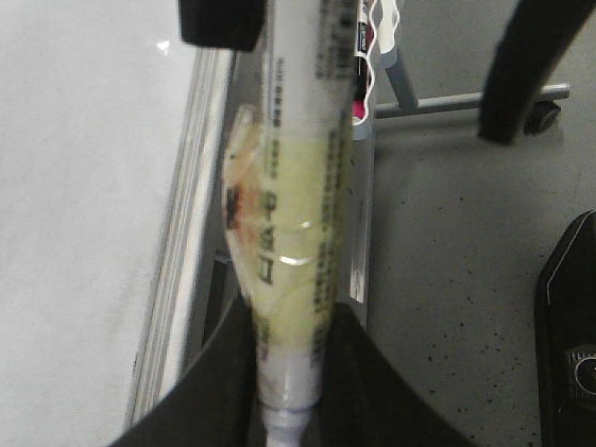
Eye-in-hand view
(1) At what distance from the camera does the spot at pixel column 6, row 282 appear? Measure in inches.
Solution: Around 8 inches.
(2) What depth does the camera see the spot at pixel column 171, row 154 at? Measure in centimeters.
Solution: Its depth is about 25 centimeters.
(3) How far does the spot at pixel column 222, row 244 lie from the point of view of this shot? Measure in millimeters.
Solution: 259 millimeters.
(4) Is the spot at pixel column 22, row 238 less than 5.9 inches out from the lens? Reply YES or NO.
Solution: NO
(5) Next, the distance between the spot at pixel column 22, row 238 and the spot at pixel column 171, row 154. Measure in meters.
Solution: Roughly 0.07 meters in a straight line.
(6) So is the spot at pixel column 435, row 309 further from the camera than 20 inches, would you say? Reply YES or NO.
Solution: YES
